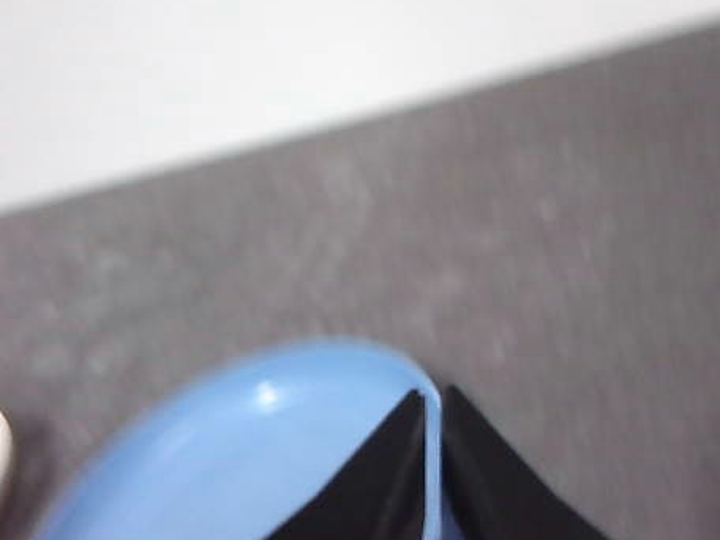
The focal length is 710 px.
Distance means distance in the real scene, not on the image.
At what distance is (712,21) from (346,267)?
429 millimetres

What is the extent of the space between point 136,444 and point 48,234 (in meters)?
0.480

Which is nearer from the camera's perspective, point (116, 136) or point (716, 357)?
point (716, 357)

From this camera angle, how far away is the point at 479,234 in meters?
0.476

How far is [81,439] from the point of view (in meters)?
0.448

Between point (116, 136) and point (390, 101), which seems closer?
point (390, 101)

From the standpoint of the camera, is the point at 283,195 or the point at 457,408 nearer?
the point at 457,408

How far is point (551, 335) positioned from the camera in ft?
1.197

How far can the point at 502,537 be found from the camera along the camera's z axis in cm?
7.6

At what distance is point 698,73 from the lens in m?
0.559

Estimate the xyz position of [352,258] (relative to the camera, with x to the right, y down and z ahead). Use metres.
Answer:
(-0.005, -0.009, 0.512)

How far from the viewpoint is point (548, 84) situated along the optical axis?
0.656 m

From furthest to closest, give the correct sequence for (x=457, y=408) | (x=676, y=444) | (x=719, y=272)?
(x=719, y=272) → (x=676, y=444) → (x=457, y=408)

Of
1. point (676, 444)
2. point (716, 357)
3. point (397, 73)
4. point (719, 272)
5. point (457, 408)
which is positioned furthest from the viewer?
point (397, 73)

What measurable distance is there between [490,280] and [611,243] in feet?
0.248

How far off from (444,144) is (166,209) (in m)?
0.295

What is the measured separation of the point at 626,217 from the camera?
0.430m

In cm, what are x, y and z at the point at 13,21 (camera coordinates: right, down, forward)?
(-35.9, -26.0, 77.4)

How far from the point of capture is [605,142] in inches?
20.46

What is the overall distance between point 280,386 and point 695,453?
213mm

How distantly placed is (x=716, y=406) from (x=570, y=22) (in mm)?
474

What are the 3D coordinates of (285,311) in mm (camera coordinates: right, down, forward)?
(-50, 28, 485)

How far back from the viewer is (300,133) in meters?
0.785
